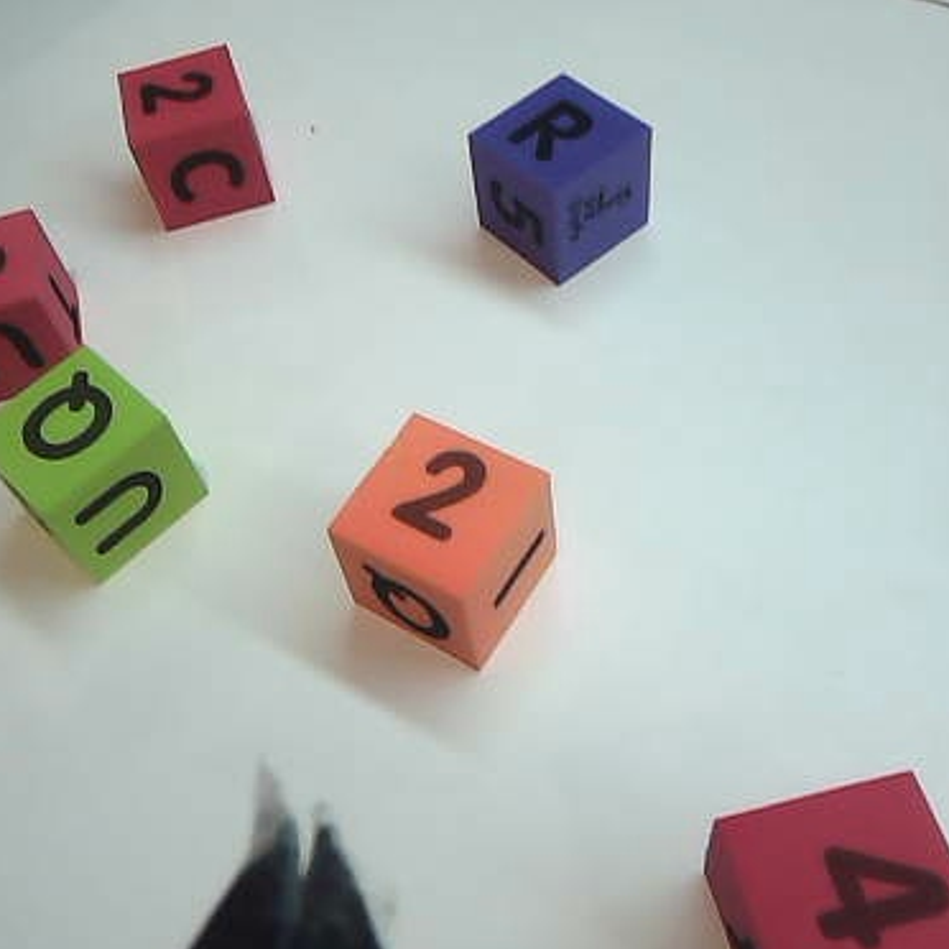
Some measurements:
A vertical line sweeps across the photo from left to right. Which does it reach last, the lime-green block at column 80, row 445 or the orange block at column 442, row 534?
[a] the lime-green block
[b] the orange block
b
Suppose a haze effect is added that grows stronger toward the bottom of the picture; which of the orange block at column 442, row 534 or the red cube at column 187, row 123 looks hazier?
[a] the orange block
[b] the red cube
a
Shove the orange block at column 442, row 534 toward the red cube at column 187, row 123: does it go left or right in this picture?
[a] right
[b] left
b
